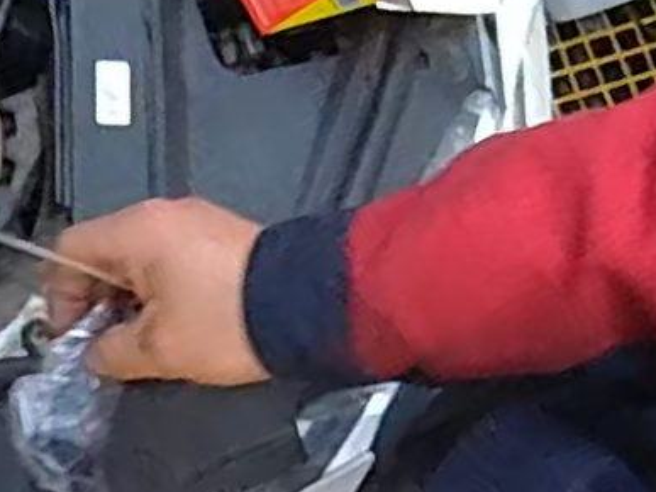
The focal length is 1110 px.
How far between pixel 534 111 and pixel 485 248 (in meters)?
0.544

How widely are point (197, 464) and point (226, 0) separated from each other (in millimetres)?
305

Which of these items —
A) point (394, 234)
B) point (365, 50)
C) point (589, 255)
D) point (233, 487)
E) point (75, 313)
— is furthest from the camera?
point (365, 50)

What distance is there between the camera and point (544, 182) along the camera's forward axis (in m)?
0.419

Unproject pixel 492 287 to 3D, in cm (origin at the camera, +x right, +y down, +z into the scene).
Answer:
(6.0, 1.5, 41.7)

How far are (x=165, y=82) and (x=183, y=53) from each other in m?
0.027

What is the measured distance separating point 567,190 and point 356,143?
13.89 inches

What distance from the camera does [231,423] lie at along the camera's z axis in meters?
0.681

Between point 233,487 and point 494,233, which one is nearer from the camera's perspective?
point 494,233

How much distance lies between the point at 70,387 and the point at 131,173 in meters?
0.194

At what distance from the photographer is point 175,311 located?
47.2 centimetres

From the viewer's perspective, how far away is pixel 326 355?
1.488 ft

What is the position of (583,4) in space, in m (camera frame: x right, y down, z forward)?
(0.364, -0.346, 1.589)

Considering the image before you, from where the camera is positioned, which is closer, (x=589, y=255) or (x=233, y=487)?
(x=589, y=255)

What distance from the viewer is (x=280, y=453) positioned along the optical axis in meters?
0.696

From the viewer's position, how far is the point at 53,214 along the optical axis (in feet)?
2.282

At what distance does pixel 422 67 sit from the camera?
2.504 feet

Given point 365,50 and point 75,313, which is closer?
point 75,313

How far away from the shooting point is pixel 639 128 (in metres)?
0.407

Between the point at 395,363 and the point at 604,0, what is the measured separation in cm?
127.1

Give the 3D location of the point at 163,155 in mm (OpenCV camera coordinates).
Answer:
(-104, -58, 696)

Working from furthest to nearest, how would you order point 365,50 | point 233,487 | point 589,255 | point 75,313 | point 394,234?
1. point 365,50
2. point 233,487
3. point 75,313
4. point 394,234
5. point 589,255

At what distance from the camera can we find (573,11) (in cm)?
158.8
